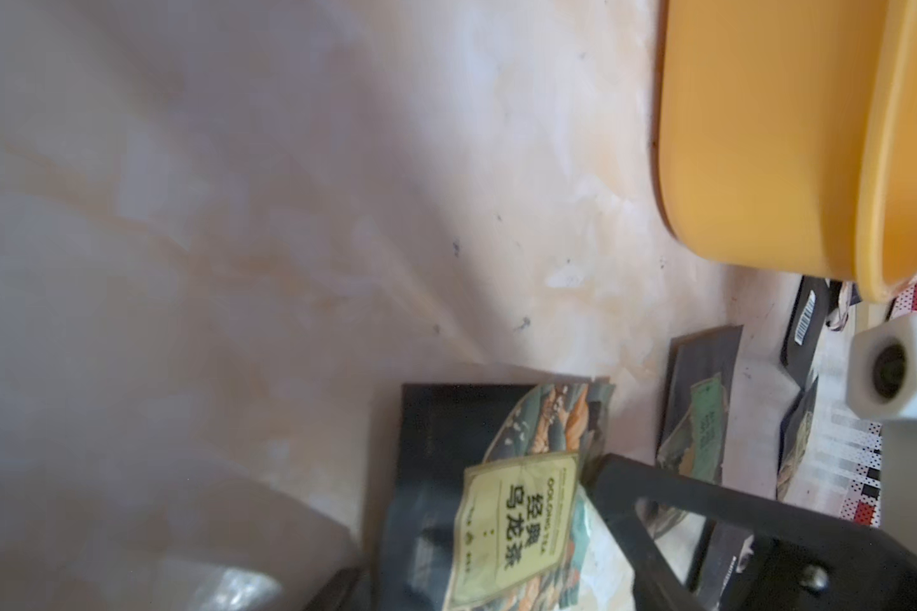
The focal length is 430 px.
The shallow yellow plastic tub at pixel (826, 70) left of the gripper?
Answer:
No
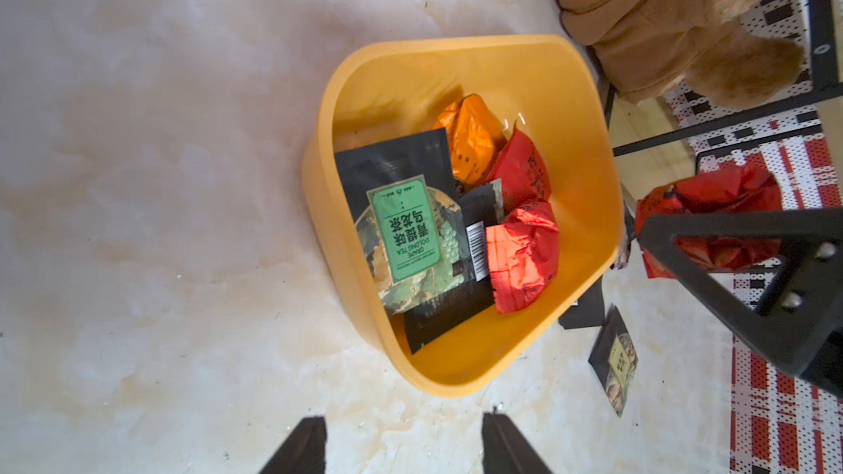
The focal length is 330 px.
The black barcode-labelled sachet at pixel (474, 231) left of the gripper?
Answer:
No
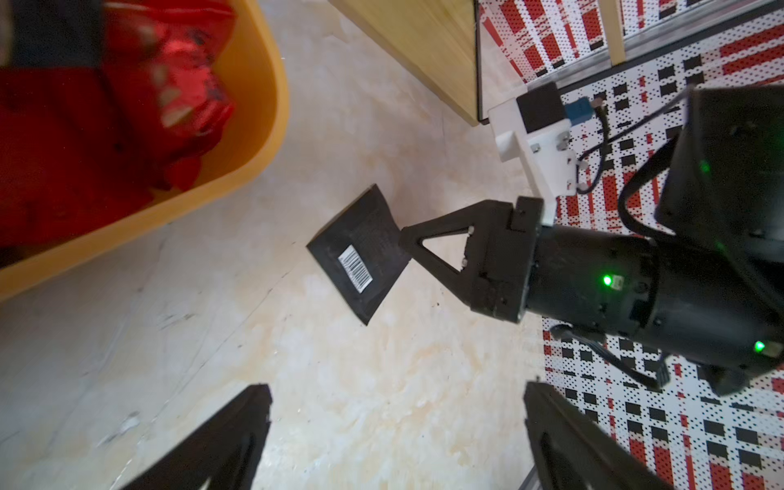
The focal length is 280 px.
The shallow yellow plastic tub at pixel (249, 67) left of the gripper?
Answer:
Yes
